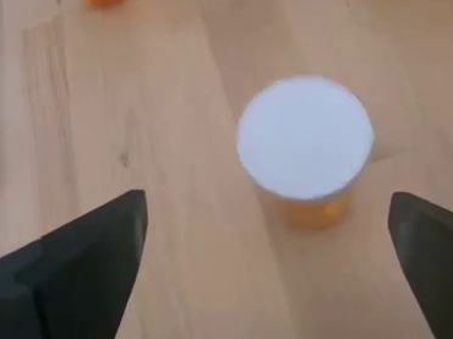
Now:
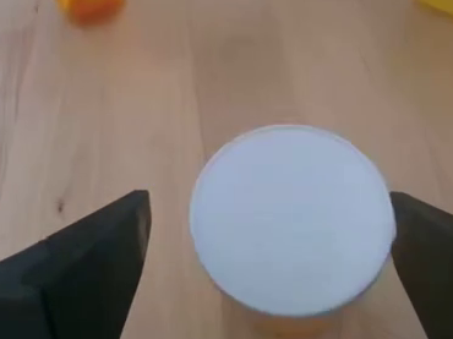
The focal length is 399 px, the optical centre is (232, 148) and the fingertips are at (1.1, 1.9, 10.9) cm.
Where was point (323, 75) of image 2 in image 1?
[316, 22]
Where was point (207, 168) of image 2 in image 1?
[240, 124]
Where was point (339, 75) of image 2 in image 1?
[329, 20]
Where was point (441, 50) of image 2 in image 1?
out of view
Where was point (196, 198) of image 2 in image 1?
[238, 144]
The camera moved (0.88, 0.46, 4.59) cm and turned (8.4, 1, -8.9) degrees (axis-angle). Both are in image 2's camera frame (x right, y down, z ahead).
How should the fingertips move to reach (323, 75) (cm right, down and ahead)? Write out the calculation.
Same point in image 1: (316, 22)
Lens distortion: small
Corrected for the turn = (316, 22) rotated by (-8.4, -1, 8.9) degrees = (320, 97)
Disparity in y = 97 - 75 = 22 px
Pixels from centre = 97 - 148 = -51 px
Depth = (focal length * move down - pixels from centre * move ahead) / disparity = (399 * 0.46 - (-51) * 4.59) / 22 = (183.54 - (-234.09)) / 22 = 417.63 / 22 = 19.0 cm
Right of the camera = (x - centre x) * depth / focal length = (323 - 232) * 19.0 / 399 = 4.3 cm
Down from the camera = (y - centre y) * depth / focal length = (75 - 148) * 19.0 / 399 = -3.5 cm
Offset = (right, down, depth) - fingertips = (4.3, -3.5, 19.0) - (1.1, 1.9, 10.9) = (3.2, -5.4, 8.1) cm
Would the fingertips close on that exact spot? no
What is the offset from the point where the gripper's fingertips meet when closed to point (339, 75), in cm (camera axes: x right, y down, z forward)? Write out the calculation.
Same point in image 1: (329, 20)
Lens distortion: small
Corrected for the turn = (329, 20) rotated by (-8.4, -1, 8.9) degrees = (332, 97)
Disparity in y = 97 - 75 = 22 px
Pixels from centre = 97 - 148 = -51 px
Depth = (focal length * move down - pixels from centre * move ahead) / disparity = (399 * 0.46 - (-51) * 4.59) / 22 = (183.54 - (-234.09)) / 22 = 417.63 / 22 = 19.0 cm
Right of the camera = (x - centre x) * depth / focal length = (339 - 232) * 19.0 / 399 = 5.1 cm
Down from the camera = (y - centre y) * depth / focal length = (75 - 148) * 19.0 / 399 = -3.5 cm
Offset = (right, down, depth) - fingertips = (5.1, -3.5, 19.0) - (1.1, 1.9, 10.9) = (4.0, -5.4, 8.1) cm
Would the fingertips close on that exact spot? no
